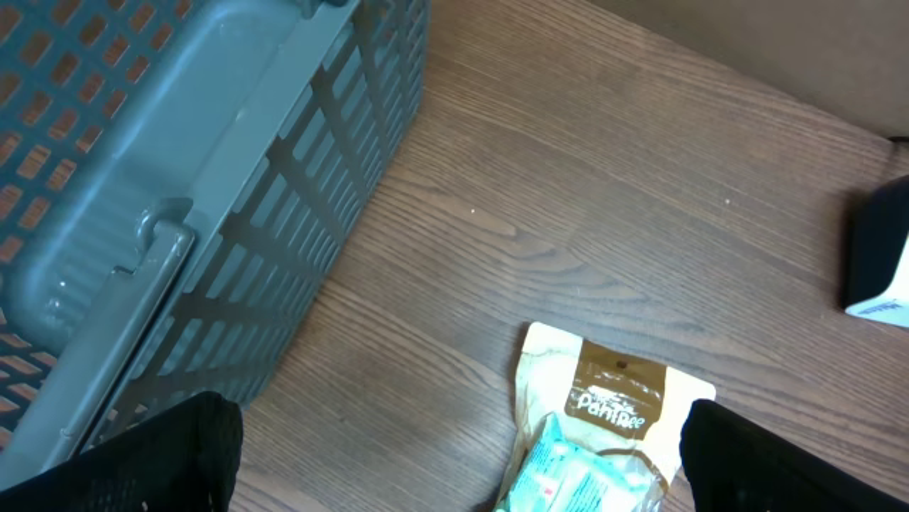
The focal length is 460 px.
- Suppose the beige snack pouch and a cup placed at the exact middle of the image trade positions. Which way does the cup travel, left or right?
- right
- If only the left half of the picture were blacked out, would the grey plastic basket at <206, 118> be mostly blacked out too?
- yes
